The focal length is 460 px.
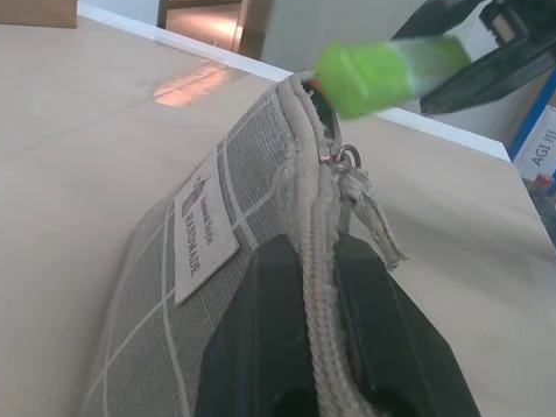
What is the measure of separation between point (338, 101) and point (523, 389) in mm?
178

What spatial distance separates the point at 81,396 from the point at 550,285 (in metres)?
0.321

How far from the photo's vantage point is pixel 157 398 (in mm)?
117

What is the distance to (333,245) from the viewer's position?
0.078 m

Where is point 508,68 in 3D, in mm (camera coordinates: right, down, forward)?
(104, -64, 211)

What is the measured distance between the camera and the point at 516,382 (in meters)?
0.232

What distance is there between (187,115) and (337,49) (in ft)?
0.987

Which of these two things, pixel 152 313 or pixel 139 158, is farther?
pixel 139 158

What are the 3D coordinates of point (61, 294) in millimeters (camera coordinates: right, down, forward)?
(-98, 39, 203)

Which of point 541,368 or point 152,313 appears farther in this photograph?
point 541,368

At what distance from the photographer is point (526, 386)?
0.762 ft

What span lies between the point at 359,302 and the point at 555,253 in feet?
1.282

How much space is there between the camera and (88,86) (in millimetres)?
442

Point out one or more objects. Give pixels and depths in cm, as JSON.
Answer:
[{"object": "grid pouch", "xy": [195, 295], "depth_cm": 12.6}]

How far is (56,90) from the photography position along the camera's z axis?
416mm

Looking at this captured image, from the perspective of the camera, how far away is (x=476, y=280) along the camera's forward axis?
0.311 m

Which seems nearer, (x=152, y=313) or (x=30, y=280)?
(x=152, y=313)

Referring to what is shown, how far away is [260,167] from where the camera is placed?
134mm
